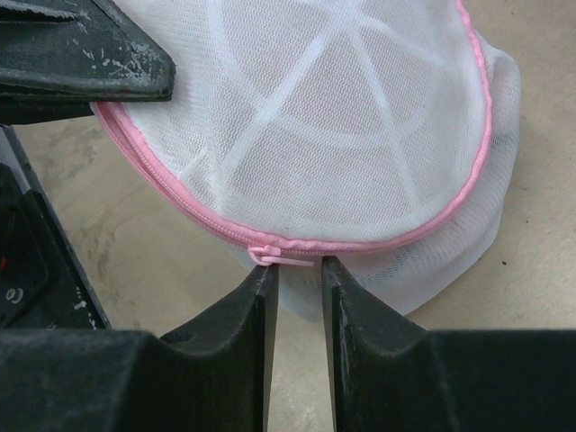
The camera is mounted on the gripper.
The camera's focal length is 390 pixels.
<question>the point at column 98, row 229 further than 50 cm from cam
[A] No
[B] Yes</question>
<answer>[A]</answer>
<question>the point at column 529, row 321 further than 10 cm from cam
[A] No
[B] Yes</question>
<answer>[B]</answer>
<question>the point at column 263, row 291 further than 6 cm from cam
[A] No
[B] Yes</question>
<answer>[B]</answer>
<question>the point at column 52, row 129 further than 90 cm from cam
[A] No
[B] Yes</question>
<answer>[A]</answer>
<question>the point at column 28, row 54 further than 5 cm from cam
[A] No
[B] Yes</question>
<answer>[B]</answer>
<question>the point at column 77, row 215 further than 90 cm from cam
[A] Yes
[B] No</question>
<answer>[B]</answer>
